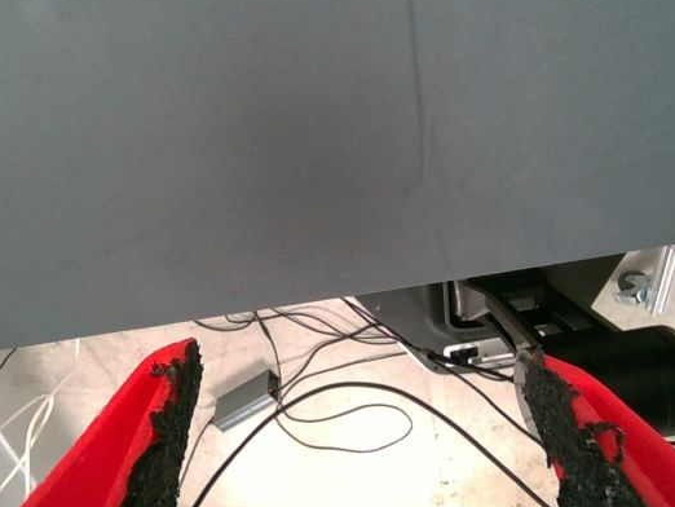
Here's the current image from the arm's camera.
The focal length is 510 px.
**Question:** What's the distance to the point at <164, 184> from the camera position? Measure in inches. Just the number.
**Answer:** 10.7

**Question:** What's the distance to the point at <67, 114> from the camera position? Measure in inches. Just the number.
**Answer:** 9.8

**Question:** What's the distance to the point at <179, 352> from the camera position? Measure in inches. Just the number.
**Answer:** 3.5

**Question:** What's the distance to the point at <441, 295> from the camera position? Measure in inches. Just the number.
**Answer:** 39.4

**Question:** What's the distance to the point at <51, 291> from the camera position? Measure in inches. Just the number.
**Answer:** 11.8

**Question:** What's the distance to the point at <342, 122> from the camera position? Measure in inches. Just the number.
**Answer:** 10.3

